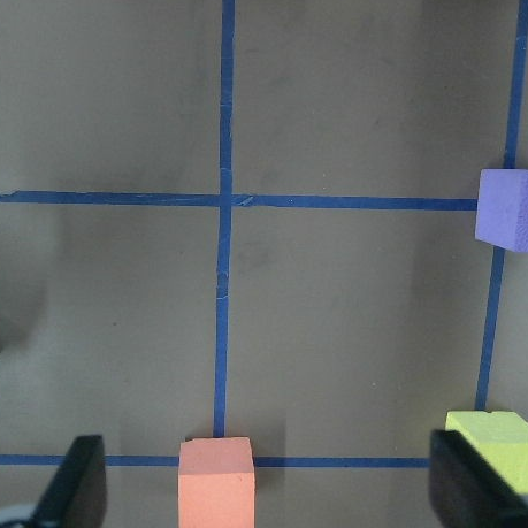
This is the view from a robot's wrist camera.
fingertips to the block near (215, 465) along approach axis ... 268 mm
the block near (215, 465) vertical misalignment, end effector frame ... 149 mm down
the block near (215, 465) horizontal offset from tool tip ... 20 mm left
